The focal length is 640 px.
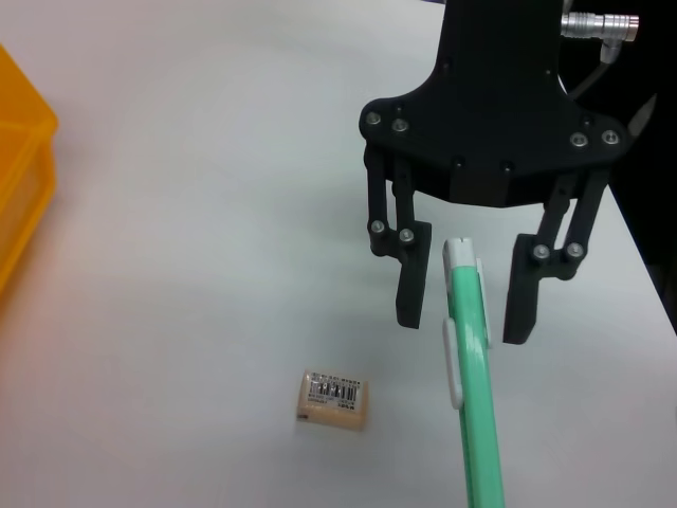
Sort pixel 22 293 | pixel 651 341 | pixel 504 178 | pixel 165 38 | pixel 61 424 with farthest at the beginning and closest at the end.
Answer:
pixel 165 38
pixel 651 341
pixel 22 293
pixel 61 424
pixel 504 178

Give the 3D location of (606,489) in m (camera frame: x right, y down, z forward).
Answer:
(0.135, 0.114, 0.319)

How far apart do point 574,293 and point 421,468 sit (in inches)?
6.47

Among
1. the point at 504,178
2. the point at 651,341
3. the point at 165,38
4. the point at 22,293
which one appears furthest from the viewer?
the point at 165,38

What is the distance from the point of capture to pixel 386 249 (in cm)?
22.5

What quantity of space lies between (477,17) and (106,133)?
0.28 m

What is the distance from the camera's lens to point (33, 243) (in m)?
0.36

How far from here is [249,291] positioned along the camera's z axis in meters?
0.36

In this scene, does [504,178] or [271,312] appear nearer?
[504,178]

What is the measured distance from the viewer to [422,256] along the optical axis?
219mm

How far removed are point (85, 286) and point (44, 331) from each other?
3.3 cm

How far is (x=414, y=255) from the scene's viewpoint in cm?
21.9

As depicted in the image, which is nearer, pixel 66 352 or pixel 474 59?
pixel 474 59

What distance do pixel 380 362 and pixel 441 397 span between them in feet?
0.12

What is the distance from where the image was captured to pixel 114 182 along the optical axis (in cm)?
39.8

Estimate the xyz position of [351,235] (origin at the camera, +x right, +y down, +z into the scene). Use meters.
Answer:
(0.013, -0.013, 0.403)

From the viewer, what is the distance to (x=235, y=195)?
0.41 meters

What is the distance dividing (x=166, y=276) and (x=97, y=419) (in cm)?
8.9

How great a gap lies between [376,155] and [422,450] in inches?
6.22

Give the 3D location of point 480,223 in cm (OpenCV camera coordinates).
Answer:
(10.0, -2.2, 43.2)

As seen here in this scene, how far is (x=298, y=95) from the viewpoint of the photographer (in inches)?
19.36

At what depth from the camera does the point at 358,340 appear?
1.152 feet

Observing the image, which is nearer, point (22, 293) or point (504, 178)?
point (504, 178)
